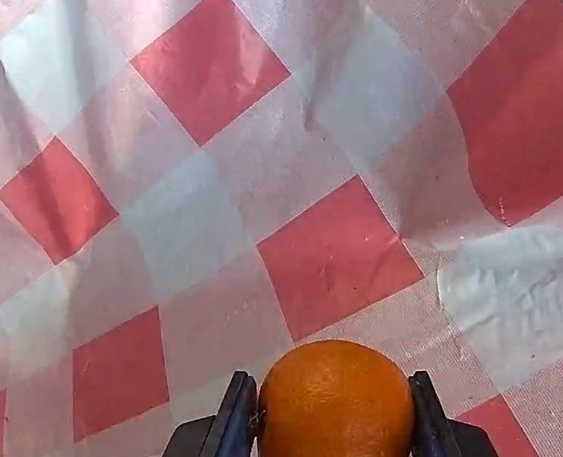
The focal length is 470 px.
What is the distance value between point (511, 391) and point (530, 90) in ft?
0.310

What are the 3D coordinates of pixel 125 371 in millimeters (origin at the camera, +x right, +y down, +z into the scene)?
(-74, 65, 204)

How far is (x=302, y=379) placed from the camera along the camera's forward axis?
0.099 metres

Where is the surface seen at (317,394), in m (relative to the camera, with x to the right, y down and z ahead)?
(0.007, 0.035, 0.095)

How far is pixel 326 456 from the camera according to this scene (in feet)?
0.298

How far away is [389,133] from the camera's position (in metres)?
0.172

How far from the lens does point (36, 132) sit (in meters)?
0.215

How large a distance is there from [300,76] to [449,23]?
82 millimetres

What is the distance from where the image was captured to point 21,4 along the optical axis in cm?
18.4

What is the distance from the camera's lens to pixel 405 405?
98 mm

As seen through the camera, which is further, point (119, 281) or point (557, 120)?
point (119, 281)

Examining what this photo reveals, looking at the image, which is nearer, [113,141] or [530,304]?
[530,304]

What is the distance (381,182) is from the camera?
187 millimetres

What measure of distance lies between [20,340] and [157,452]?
141 mm

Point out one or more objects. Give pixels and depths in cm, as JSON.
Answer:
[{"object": "orange", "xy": [337, 427], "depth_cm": 9.1}]

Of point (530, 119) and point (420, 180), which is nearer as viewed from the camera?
point (530, 119)

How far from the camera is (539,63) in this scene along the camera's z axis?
10.0cm

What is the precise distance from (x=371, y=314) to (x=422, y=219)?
0.042m
